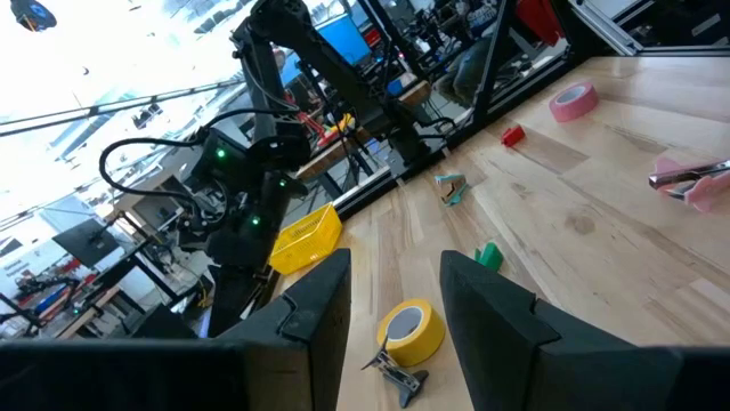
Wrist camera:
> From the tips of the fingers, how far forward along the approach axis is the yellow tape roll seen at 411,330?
18.8cm
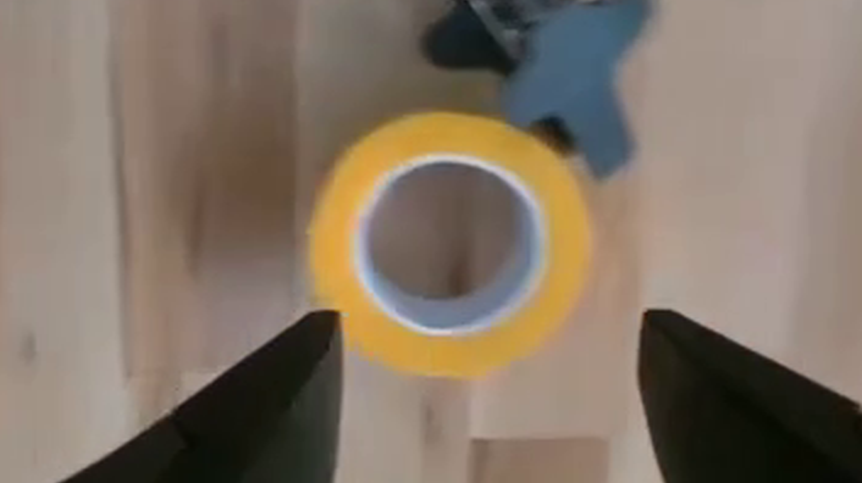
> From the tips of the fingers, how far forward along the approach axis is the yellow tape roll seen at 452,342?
6.1cm
